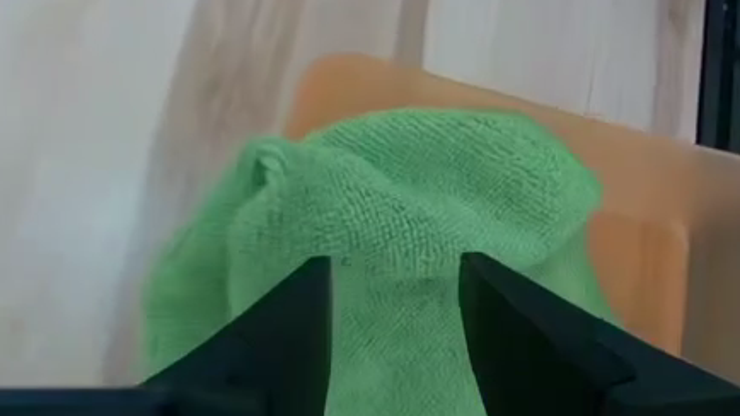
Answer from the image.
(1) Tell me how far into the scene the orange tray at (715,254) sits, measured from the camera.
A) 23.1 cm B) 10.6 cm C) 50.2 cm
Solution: A
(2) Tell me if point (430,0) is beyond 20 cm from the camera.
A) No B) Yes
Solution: B
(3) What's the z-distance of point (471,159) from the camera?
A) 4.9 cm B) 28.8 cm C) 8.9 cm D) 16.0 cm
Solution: D
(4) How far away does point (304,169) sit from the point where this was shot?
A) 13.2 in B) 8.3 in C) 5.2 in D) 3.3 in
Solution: C
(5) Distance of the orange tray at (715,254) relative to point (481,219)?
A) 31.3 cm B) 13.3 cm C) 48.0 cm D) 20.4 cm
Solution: B
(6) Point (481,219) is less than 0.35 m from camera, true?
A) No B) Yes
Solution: B
